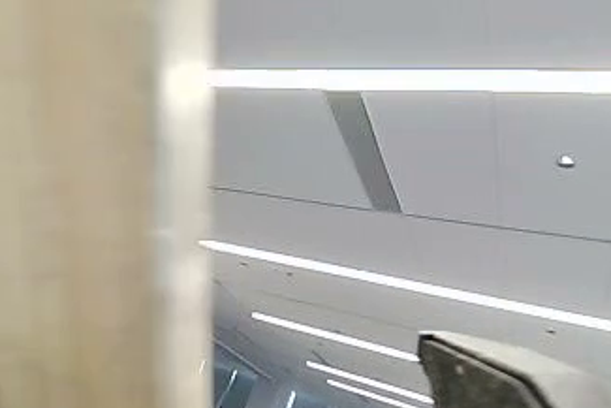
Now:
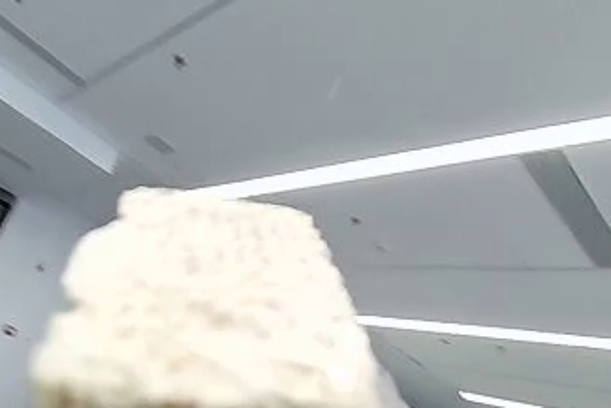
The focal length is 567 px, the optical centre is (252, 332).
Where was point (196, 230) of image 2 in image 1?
out of view
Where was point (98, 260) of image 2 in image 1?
moved
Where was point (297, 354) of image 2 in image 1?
out of view
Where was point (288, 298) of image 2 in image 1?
out of view
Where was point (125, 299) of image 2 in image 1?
out of view
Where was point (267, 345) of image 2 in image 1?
out of view
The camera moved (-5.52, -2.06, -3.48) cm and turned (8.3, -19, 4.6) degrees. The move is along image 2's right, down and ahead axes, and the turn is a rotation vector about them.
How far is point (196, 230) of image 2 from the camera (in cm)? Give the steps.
Same point in image 1: out of view, so can't triangulate
Depth ~ 7.4 cm
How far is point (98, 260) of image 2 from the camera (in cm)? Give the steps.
Same point in image 1: it moved, so can't triangulate
Depth ~ 6.9 cm
